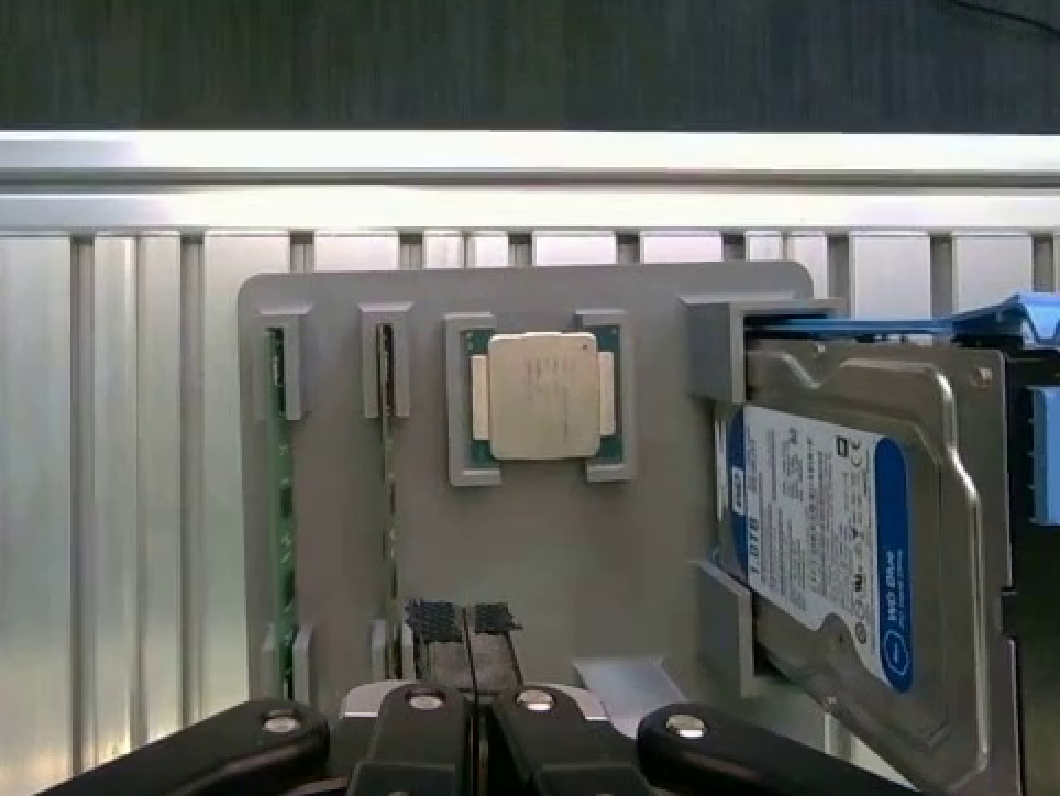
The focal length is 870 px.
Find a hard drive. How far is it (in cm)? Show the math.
Location: (863, 456)
Opposite edges: (858, 344), (873, 749)
Size in pixels = sqrt((873 - 858)**2 + (749 - 344)**2) = 405 px
Physical size ~ 9.9 cm
Depth = focal length * physical size / size in pixels = 870 * 9.9 / 405 = 21.3 cm
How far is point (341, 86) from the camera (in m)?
1.155
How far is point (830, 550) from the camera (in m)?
0.228
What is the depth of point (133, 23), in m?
1.144
